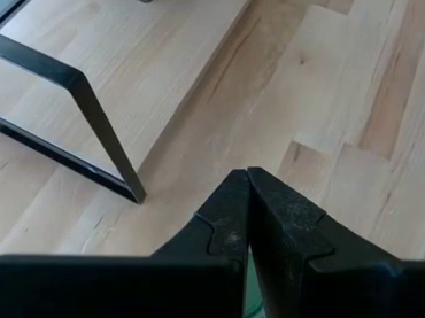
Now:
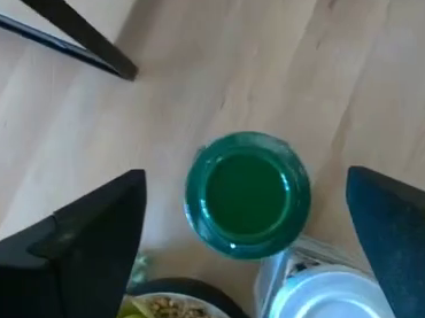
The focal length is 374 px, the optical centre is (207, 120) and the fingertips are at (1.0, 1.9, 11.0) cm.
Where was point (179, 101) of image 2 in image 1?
[176, 224]
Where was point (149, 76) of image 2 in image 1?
[154, 202]
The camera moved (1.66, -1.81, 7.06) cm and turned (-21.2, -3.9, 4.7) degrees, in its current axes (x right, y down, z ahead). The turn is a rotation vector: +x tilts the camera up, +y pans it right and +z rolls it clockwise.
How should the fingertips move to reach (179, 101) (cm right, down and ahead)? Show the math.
Match in image 1: (176, 224)
Lens distortion: small
Corrected for the turn = (176, 224) rotated by (21.2, 3.9, -4.7) degrees = (205, 84)
Shift in x = 205 - 179 = 26 px
Pixels from centre = 205 - 207 = -2 px
Depth = (focal length * move right - pixels from centre * move ahead) / shift = (374 * 1.66 - (-2) * 7.06) / 26 = (620.84 - (-14.12)) / 26 = 634.96 / 26 = 24.4 cm
Right of the camera = (x - centre x) * depth / focal length = (179 - 207) * 24.4 / 374 = -1.8 cm
Down from the camera = (y - centre y) * depth / focal length = (101 - 120) * 24.4 / 374 = -1.2 cm
Offset = (right, down, depth) - fingertips = (-1.8, -1.2, 24.4) - (1.0, 1.9, 11.0) = (-2.8, -3.1, 13.4) cm
Would closing now pinch that exact spot? no
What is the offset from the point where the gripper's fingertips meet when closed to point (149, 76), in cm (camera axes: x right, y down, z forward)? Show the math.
Match in image 1: (154, 202)
Lens distortion: small
Corrected for the turn = (154, 202) rotated by (21.2, 3.9, -4.7) degrees = (182, 65)
Shift in x = 182 - 149 = 33 px
Pixels from centre = 182 - 207 = -25 px
Depth = (focal length * move right - pixels from centre * move ahead) / shift = (374 * 1.66 - (-25) * 7.06) / 33 = (620.84 - (-176.5)) / 33 = 797.34 / 33 = 24.2 cm
Right of the camera = (x - centre x) * depth / focal length = (149 - 207) * 24.2 / 374 = -3.8 cm
Down from the camera = (y - centre y) * depth / focal length = (76 - 120) * 24.2 / 374 = -2.8 cm
Offset = (right, down, depth) - fingertips = (-3.8, -2.8, 24.2) - (1.0, 1.9, 11.0) = (-4.8, -4.7, 13.2) cm
Would closing now pinch that exact spot? no
